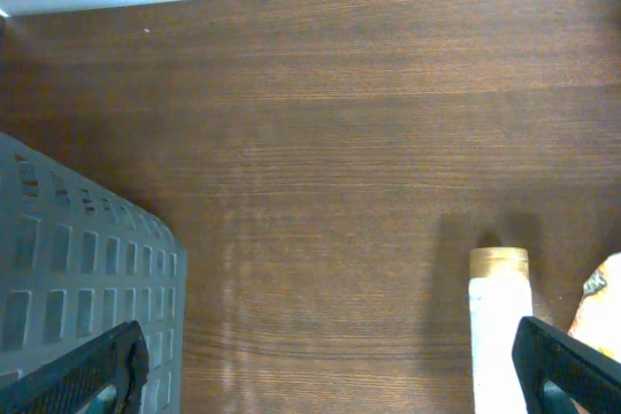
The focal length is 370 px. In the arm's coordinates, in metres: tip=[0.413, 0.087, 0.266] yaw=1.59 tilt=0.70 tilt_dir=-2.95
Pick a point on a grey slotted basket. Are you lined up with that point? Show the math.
Grey slotted basket: pixel (74, 258)
Going straight down, the gripper lands at: (371, 308)
Offset right in the picture ≈ -0.166 m
Offset up in the picture ≈ 0.031 m
Picture right, in the arm's axes = (cos(yaw), sin(yaw)) = (cos(1.59), sin(1.59)) = (-0.019, 1.000)
Picture up, in the arm's axes = (-sin(yaw), cos(yaw)) = (-1.000, -0.019)
Move = offset right * picture right + offset up * picture up = -0.166 * (-0.019, 1.000) + 0.031 * (-1.000, -0.019) = (-0.028, -0.167) m
Target = tip + move = (0.413, 0.087) + (-0.028, -0.167) = (0.385, -0.080) m
Distance to move = sqrt((-0.028)^2 + (-0.167)^2) = 0.169 m
Lined up (within 0.02 m)? 0.169 >= 0.02, so no
